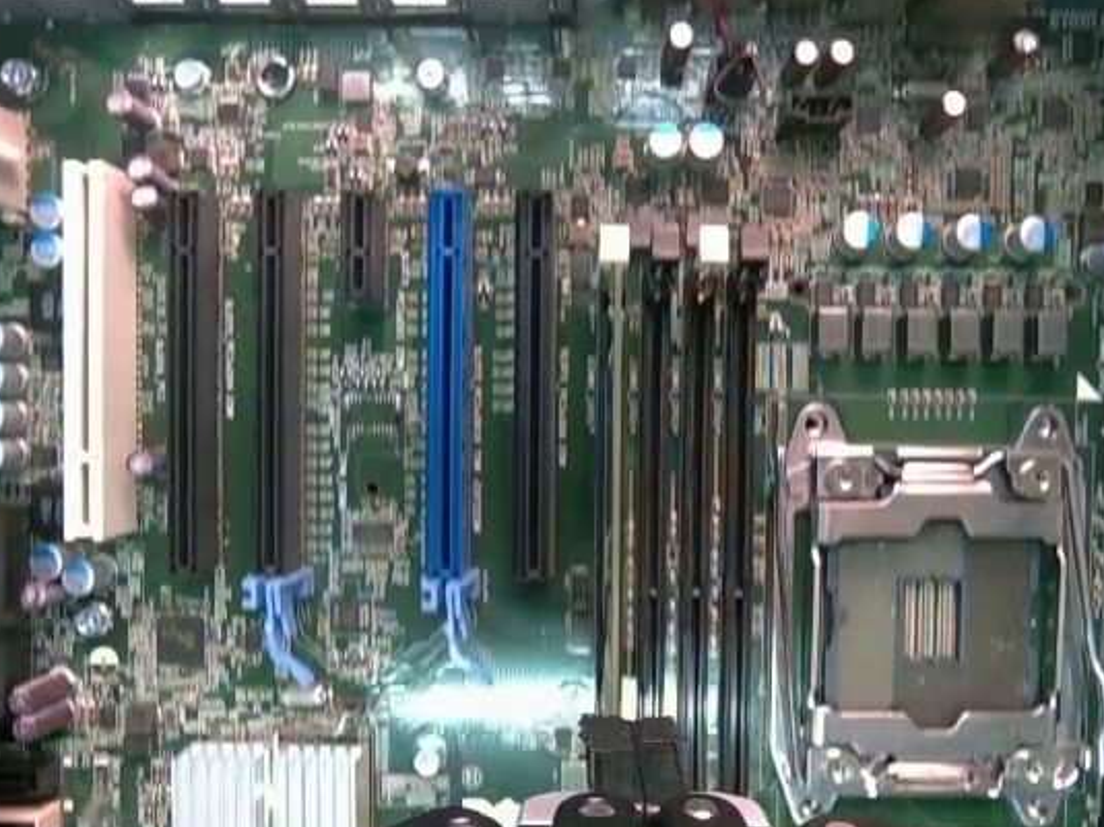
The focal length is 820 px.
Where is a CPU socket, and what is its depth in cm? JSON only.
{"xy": [935, 669], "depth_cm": 19.7}
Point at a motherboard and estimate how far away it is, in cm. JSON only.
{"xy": [477, 390], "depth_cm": 19.8}
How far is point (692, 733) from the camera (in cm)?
19.8
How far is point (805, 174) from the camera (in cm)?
19.7
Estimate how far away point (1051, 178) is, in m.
0.197
